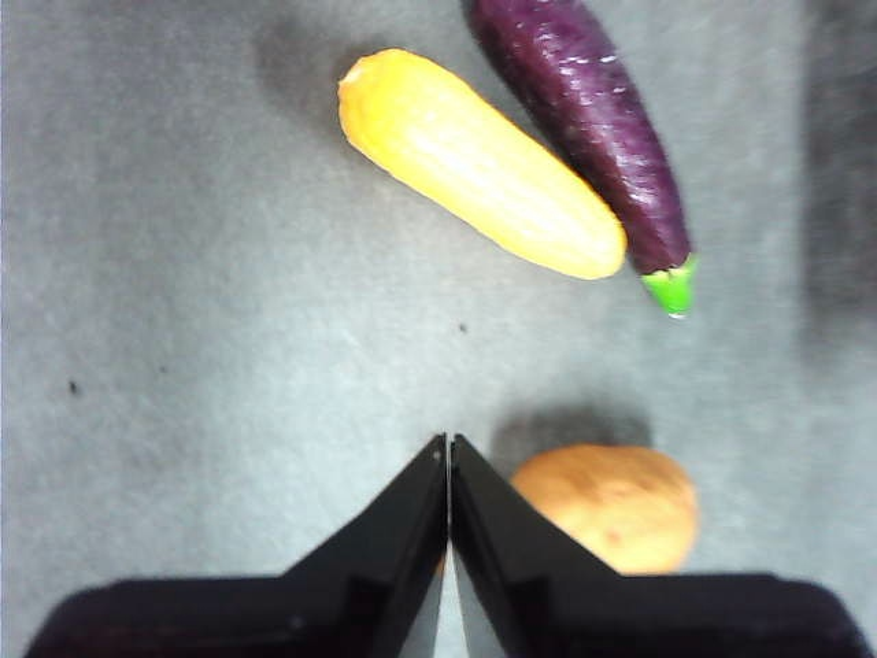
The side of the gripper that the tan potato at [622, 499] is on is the right.
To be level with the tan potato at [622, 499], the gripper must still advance ten centimetres.
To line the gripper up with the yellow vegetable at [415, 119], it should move one centimetre to the left and six centimetres up.
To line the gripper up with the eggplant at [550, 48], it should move four centimetres to the right and nine centimetres up.
